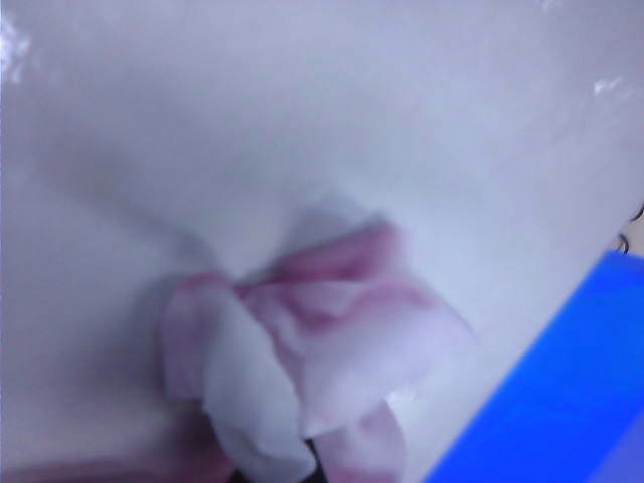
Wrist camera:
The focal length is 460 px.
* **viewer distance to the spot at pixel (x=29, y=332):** 4in
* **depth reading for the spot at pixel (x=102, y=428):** 4in
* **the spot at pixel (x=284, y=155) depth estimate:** 4in
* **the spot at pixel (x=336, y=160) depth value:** 4in
